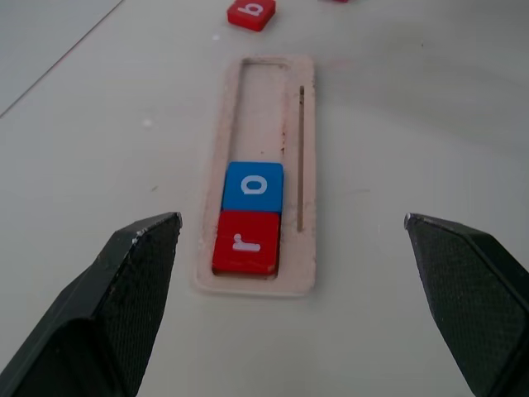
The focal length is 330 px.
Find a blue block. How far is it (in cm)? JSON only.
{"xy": [254, 184], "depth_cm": 17.9}
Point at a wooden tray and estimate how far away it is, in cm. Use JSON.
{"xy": [267, 107], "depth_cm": 21.0}
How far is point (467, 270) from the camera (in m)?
0.072
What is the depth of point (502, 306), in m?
0.062
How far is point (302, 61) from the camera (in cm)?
22.9
